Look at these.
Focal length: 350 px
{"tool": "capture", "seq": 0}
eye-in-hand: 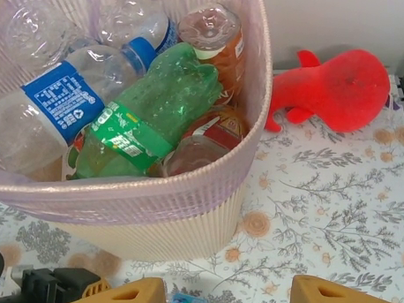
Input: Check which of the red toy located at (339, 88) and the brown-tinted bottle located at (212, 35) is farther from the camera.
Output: The red toy.
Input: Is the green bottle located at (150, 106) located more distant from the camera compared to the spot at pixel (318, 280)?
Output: Yes.
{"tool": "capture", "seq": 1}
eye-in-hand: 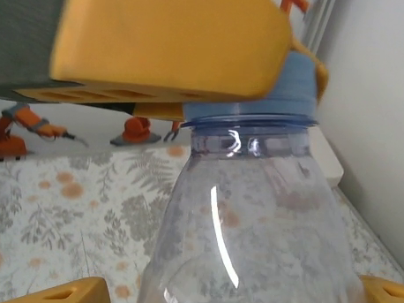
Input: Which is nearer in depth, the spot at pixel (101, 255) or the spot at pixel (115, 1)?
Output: The spot at pixel (115, 1).
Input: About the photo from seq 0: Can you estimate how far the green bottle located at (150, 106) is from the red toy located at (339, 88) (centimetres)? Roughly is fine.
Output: ~34 cm.
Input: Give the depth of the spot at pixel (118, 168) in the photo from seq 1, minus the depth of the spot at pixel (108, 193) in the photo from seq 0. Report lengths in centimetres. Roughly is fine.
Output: 53 cm.
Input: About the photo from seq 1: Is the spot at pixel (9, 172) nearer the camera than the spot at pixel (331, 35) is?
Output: Yes.
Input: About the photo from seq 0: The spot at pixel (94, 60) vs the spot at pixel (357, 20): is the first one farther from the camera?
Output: No.
